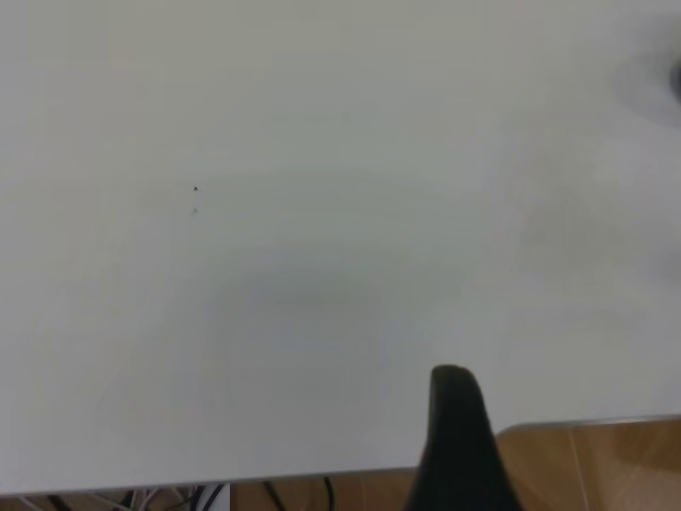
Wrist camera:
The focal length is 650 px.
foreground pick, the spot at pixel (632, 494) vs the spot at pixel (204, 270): The spot at pixel (204, 270)
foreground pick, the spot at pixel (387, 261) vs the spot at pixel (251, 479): The spot at pixel (251, 479)
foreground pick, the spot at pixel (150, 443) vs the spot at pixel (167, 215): The spot at pixel (150, 443)
